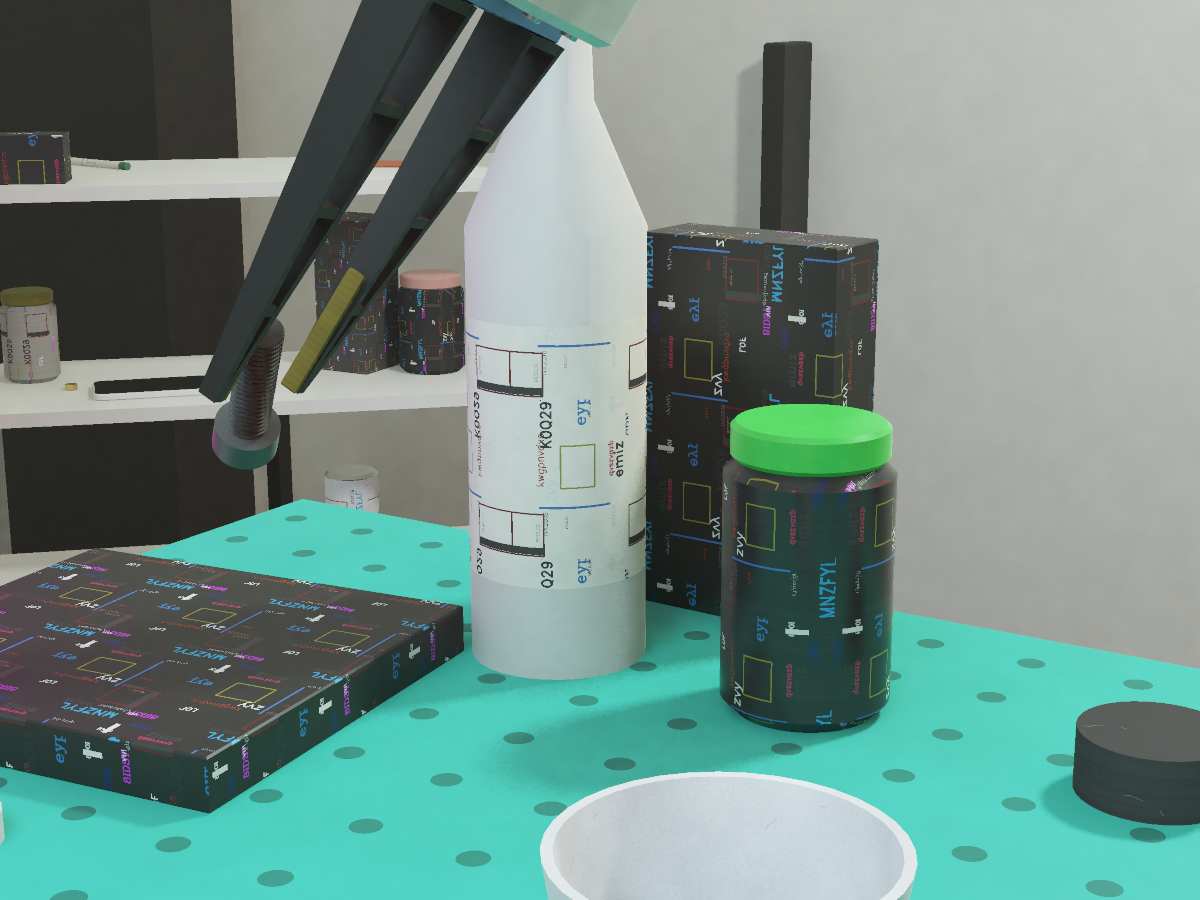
<question>Which is at a greater distance from the camera, the box at pixel x=196, y=671 or the bolt at pixel x=251, y=409?</question>
<answer>the box</answer>
<question>Which is at a greater distance from the camera, pixel x=114, y=761 or pixel x=1015, y=517?</question>
<answer>pixel x=1015, y=517</answer>
<question>Which is at a greater distance from the camera, pixel x=909, y=542 or pixel x=970, y=841?</question>
<answer>pixel x=909, y=542</answer>
